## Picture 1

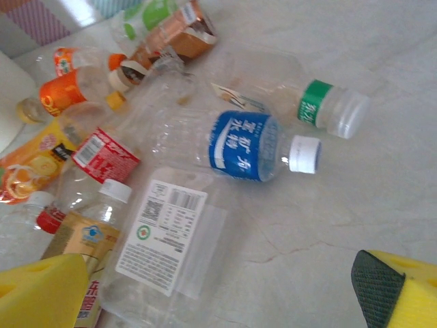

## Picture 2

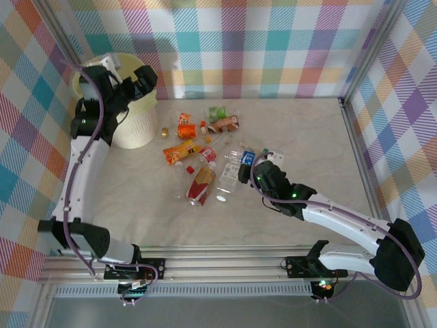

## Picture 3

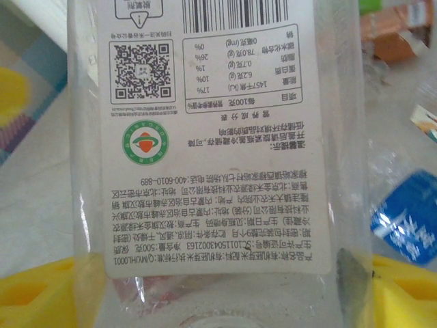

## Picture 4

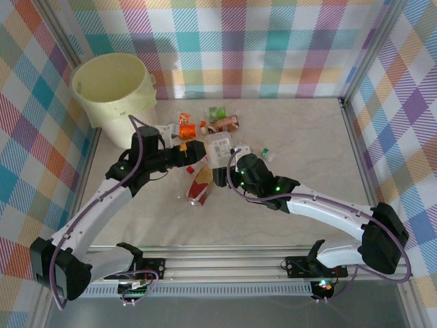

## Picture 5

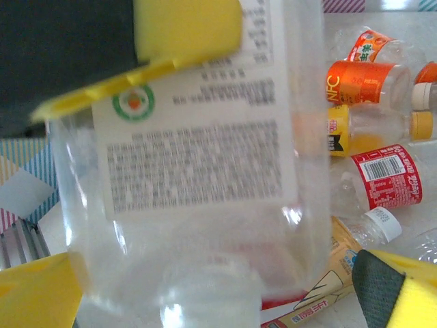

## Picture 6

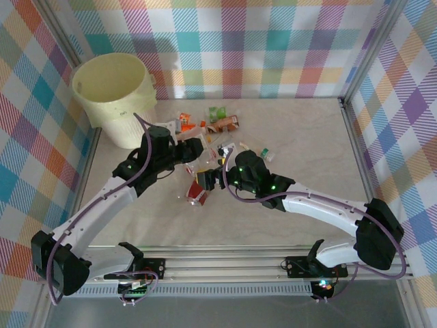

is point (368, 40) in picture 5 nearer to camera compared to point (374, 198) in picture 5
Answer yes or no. no
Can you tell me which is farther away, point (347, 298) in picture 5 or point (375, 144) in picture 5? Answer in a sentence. It's point (375, 144) in picture 5.
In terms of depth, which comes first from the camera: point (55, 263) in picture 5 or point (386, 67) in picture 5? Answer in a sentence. Point (55, 263) in picture 5 is nearer.
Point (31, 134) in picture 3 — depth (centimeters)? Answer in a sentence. I'd say 52.8 cm.
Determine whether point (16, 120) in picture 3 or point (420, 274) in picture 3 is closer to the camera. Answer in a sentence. Point (420, 274) in picture 3 is closest.
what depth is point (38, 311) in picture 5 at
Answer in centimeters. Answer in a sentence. It's 7.1 cm away.
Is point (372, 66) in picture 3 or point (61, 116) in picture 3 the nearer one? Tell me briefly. Point (372, 66) in picture 3, I think.
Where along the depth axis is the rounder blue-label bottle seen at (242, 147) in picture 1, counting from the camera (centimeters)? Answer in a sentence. The rounder blue-label bottle seen at (242, 147) in picture 1 sits about 21.9 cm away.
